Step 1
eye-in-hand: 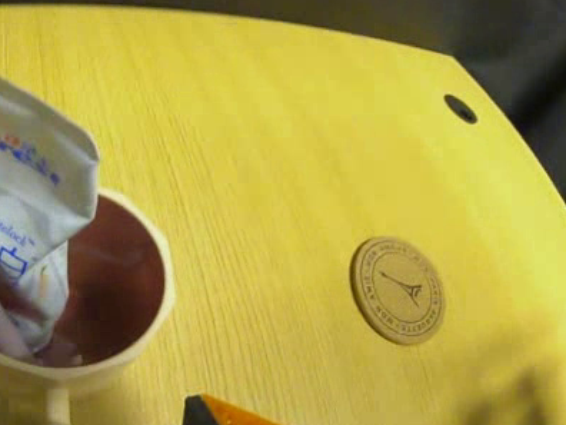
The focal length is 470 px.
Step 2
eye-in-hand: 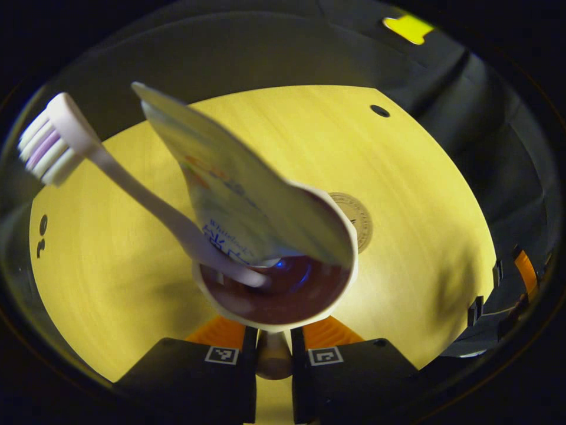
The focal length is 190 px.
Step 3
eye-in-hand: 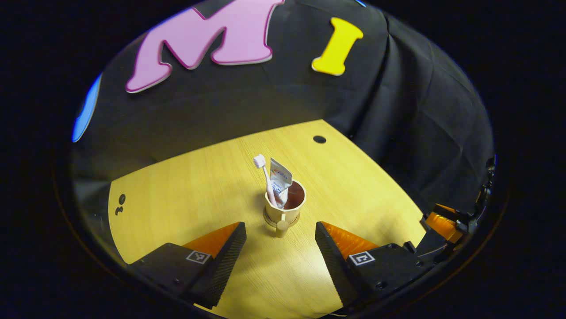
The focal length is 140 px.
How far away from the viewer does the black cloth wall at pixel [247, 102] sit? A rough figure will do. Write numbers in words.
Thirty-eight centimetres.
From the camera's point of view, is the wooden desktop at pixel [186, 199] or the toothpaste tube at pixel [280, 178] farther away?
The wooden desktop.
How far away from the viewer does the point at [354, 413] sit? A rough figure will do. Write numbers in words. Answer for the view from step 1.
Twenty-five centimetres.
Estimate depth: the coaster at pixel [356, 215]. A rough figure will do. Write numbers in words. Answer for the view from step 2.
Twenty-four centimetres.
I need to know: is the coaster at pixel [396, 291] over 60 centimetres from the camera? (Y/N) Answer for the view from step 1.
N.
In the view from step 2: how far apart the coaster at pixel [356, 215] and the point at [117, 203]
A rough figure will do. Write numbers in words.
Thirty-five centimetres.
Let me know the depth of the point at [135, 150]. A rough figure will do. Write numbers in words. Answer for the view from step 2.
Twenty-three centimetres.
